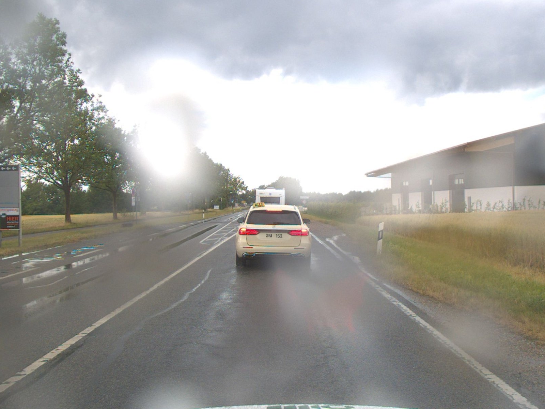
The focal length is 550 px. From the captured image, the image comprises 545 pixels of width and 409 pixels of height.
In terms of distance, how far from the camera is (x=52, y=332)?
22.0ft

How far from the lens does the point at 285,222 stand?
12562 millimetres

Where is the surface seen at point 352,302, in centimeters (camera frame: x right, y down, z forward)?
(123, 144, 849)

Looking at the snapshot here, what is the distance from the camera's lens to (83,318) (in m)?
7.52

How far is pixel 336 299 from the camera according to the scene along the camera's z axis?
8.70 m

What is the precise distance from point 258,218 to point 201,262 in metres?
2.41

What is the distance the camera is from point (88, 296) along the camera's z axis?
9335 mm

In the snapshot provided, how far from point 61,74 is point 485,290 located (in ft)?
102

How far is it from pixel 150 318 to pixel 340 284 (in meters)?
4.14

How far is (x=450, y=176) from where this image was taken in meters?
74.2

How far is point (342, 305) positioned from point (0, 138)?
2932 cm

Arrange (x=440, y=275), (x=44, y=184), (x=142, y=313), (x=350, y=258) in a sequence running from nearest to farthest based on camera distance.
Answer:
(x=142, y=313), (x=440, y=275), (x=350, y=258), (x=44, y=184)

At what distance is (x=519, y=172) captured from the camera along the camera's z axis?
177 ft

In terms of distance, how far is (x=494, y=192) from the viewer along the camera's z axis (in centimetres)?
5916

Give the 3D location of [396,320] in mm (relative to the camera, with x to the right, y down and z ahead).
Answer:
(1643, 1460, 7239)

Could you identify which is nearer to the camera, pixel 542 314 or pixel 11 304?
pixel 542 314

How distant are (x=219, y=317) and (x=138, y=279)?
175 inches

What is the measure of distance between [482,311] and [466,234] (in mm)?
13657

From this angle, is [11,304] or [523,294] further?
[11,304]

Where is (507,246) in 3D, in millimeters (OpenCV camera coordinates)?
(7447, 1265, 17356)

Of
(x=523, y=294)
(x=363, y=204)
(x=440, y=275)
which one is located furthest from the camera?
(x=363, y=204)

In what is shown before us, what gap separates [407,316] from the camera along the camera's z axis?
7376mm
